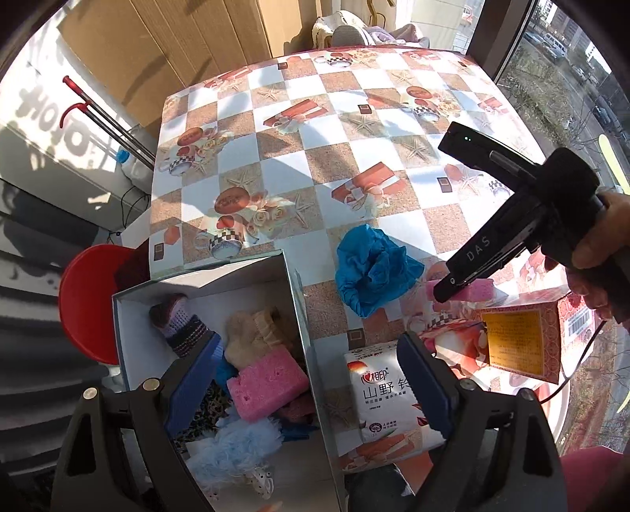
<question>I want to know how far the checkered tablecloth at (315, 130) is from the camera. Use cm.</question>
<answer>From the viewpoint of this photo, the checkered tablecloth at (315, 130) is 32.5 cm away.</answer>
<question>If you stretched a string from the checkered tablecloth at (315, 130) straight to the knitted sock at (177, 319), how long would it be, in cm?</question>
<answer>The actual distance between the checkered tablecloth at (315, 130) and the knitted sock at (177, 319) is close to 32.1 cm.</answer>
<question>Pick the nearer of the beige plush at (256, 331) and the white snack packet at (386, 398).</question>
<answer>When the beige plush at (256, 331) and the white snack packet at (386, 398) are compared by distance to the camera, the closer is the white snack packet.</answer>
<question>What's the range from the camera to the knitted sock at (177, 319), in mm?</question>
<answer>The knitted sock at (177, 319) sits 238 mm from the camera.</answer>
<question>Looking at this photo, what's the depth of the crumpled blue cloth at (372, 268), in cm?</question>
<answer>From the viewpoint of this photo, the crumpled blue cloth at (372, 268) is 23.4 cm away.</answer>
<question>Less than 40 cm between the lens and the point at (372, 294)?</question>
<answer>Yes.</answer>
